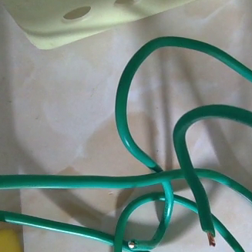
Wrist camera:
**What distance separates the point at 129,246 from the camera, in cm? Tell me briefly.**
In this image, the depth of the point at 129,246 is roughly 9.8 centimetres.

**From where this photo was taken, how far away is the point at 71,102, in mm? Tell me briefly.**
Along the camera's viewing axis, the point at 71,102 is 102 millimetres out.

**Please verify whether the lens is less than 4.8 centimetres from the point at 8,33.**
no

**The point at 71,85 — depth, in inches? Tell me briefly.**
The range from the camera to the point at 71,85 is 4.0 inches.

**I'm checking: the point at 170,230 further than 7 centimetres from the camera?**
yes

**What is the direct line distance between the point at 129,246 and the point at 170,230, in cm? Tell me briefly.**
Measured point to point, the point at 129,246 and the point at 170,230 are 1.5 centimetres apart.

